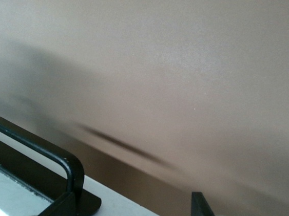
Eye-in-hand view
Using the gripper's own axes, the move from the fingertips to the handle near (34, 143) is 7.0 cm left, 4.8 cm up and 1.7 cm back.
